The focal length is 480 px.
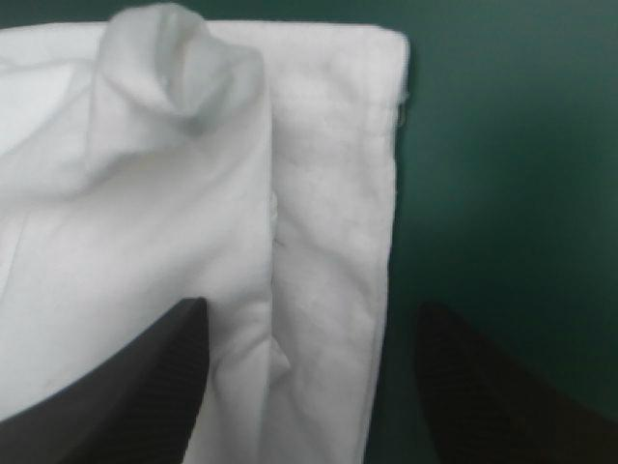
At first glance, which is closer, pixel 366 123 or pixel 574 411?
pixel 574 411

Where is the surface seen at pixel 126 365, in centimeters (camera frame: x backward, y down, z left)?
(-8.6, 2.8, 3.3)

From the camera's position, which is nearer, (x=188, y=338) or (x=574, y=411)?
(x=574, y=411)

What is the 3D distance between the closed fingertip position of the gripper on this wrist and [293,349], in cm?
1.6

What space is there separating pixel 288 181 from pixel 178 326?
0.161 ft

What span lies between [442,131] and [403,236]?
29 mm

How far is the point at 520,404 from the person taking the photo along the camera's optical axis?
0.076 metres

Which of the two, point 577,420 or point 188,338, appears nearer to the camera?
point 577,420

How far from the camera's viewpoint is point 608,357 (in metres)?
0.110

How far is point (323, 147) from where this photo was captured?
0.416 ft

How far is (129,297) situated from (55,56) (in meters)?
0.082

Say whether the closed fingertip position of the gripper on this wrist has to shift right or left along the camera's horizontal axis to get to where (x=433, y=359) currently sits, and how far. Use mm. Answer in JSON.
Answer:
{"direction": "right", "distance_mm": 27}

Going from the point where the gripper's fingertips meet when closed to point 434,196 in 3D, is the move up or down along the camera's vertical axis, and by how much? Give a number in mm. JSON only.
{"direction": "up", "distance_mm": 35}

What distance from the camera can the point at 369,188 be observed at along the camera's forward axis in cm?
12.4

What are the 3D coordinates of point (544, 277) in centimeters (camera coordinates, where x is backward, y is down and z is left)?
(-11.4, 1.6, -5.6)

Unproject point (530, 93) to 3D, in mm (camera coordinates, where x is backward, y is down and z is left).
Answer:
(-109, -26, -50)

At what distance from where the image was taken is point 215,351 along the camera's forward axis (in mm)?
129

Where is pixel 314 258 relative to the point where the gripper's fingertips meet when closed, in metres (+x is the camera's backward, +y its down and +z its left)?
(-0.009, -0.019, 0.000)

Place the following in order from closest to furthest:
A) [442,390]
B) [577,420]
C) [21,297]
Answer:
[577,420] < [442,390] < [21,297]

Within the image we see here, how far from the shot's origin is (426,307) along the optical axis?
0.378 ft

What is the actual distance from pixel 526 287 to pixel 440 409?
0.118 feet

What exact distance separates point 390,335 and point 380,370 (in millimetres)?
11

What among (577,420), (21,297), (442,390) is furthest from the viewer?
(21,297)

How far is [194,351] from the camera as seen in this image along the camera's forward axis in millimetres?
108

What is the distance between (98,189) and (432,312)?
9.1 cm

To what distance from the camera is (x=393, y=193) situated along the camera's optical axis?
123mm

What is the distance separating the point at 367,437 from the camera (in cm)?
13.7
